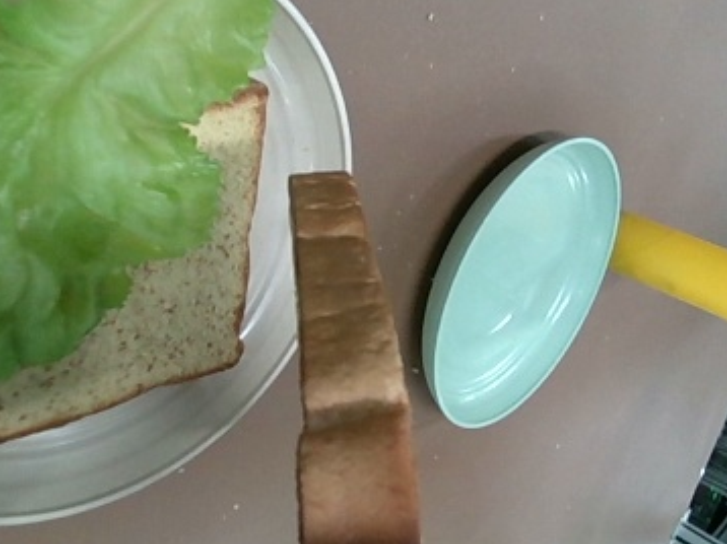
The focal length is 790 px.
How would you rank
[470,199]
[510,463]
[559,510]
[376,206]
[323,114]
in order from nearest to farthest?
[323,114]
[376,206]
[470,199]
[510,463]
[559,510]

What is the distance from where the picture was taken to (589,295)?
0.581 metres

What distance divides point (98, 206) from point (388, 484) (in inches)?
5.57

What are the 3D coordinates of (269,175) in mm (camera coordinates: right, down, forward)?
(-37, -38, 316)

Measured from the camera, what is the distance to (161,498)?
36.2cm

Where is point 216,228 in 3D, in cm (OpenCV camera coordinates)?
(-5.3, -1.6, 29.2)

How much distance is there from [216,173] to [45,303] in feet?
0.205

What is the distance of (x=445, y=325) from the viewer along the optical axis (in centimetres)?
47.4

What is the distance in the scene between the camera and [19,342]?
0.777 ft

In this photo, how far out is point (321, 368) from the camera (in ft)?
0.466

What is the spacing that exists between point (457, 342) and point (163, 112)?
0.309m

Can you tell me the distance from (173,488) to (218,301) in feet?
0.364

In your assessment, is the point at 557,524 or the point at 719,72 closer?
the point at 719,72

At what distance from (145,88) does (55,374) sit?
101mm

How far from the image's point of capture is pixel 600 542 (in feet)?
3.415

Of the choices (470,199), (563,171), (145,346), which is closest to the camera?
(145,346)

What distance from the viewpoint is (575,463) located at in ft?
2.676

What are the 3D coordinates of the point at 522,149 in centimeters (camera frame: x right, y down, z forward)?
(9.8, -7.4, 47.6)

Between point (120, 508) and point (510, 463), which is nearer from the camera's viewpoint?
point (120, 508)

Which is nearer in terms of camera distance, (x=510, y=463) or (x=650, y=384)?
(x=510, y=463)

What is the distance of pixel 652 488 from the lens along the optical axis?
1.170 meters

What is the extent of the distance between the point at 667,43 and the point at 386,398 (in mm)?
525

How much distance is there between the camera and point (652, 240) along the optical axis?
600mm
